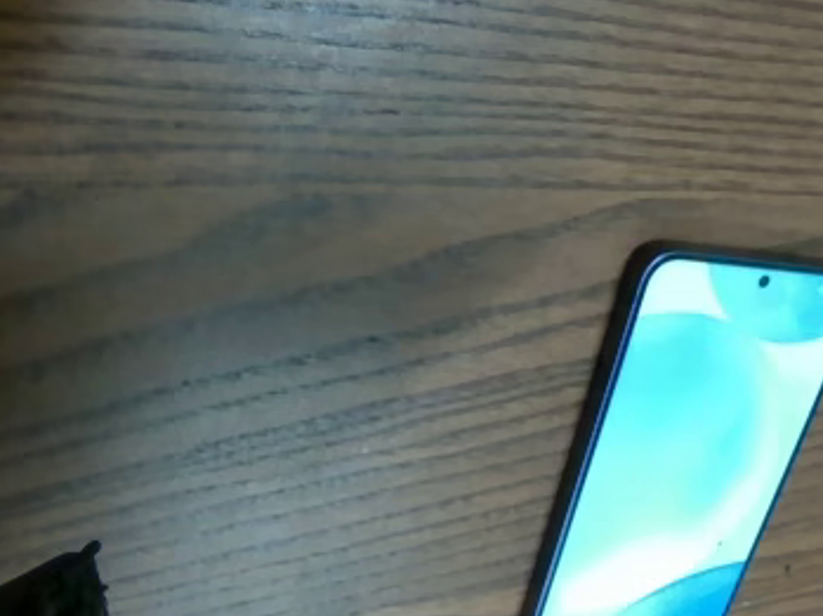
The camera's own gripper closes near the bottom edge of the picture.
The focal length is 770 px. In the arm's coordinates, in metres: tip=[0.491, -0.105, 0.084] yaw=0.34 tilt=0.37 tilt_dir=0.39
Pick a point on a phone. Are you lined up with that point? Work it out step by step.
Phone: pixel (729, 324)
Going straight down, the gripper lands at: (330, 316)
Offset right in the image ≈ 0.104 m
Offset up in the image ≈ -0.015 m
Image right, in the arm's axes = (cos(yaw), sin(yaw)) = (cos(0.34), sin(0.34)) = (0.943, 0.333)
Image up, in the arm's axes = (-sin(yaw), cos(yaw)) = (-0.333, 0.943)
Move = offset right × image right + offset up × image up = 0.104 × (0.943, 0.333) + (-0.015) × (-0.333, 0.943) = (0.103, 0.020) m
Target = tip + move = (0.491, -0.105) + (0.103, 0.020) = (0.594, -0.085) m
Distance to move = √(0.103² + 0.020²) = 0.105 m
Lined up (within 0.02 m)? 0.105 ≥ 0.02, so no
